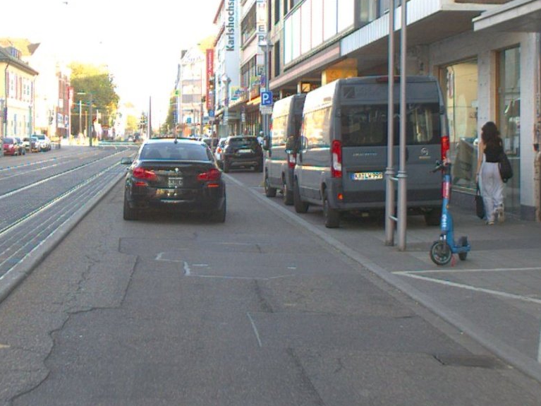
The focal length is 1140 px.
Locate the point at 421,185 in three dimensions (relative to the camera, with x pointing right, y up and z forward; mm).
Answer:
(2521, 286, 19335)

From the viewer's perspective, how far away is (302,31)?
48.4m

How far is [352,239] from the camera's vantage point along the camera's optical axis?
58.8 ft

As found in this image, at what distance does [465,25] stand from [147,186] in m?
7.66

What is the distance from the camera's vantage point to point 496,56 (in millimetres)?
23410

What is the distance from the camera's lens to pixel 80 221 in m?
19.9

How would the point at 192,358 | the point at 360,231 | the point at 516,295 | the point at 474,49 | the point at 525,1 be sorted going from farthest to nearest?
the point at 474,49 > the point at 360,231 > the point at 525,1 > the point at 516,295 > the point at 192,358

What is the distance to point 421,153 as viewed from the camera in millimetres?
19296

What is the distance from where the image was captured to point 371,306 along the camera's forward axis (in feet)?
36.9

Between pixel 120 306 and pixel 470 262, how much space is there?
587cm

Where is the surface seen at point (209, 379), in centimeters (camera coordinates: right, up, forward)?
(-41, -110, 755)

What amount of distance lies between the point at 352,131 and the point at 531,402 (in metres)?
15.8

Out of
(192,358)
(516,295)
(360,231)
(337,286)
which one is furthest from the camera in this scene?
(360,231)

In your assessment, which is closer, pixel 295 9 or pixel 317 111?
pixel 317 111

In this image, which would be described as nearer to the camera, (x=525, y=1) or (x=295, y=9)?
(x=525, y=1)

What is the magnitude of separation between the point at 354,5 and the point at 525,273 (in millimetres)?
22338

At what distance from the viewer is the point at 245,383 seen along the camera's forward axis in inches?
294

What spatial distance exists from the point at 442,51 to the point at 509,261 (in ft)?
43.8

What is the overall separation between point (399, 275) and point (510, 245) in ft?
11.4

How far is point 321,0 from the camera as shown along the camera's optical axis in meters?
41.5

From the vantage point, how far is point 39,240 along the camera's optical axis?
1600cm

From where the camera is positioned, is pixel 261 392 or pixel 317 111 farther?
pixel 317 111

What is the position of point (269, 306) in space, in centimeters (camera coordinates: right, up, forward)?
(-2, -93, 1096)
